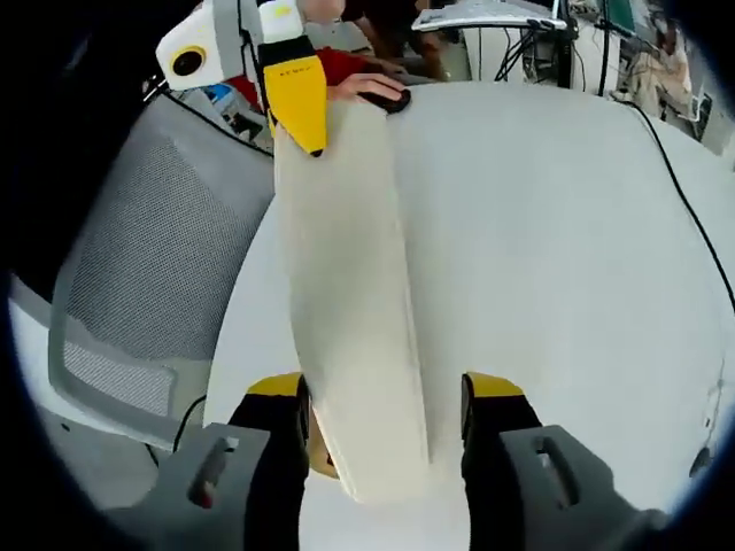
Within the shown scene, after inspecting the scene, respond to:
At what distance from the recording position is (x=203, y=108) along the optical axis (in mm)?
222

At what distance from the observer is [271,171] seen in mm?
316

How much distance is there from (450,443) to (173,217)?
0.37m

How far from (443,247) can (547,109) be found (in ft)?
0.88

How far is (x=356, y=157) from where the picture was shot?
103mm

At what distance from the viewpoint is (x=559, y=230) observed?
0.16 metres

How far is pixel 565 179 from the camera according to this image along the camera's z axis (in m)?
0.17

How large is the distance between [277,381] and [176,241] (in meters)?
0.27

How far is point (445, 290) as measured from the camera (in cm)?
17.1

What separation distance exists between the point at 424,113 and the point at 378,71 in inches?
23.20

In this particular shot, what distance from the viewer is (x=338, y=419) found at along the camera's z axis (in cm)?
10.0

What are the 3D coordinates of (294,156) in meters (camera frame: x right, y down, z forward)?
(-0.036, -0.046, 0.089)

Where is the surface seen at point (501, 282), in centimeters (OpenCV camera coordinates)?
(8.7, 1.1, 15.9)

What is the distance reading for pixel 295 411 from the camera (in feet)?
0.25

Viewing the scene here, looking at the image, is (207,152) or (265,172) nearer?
(207,152)

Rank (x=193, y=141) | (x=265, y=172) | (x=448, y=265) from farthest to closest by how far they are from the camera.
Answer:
(x=265, y=172) > (x=193, y=141) > (x=448, y=265)

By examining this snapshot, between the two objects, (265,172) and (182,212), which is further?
(265,172)

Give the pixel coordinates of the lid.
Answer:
(350,299)
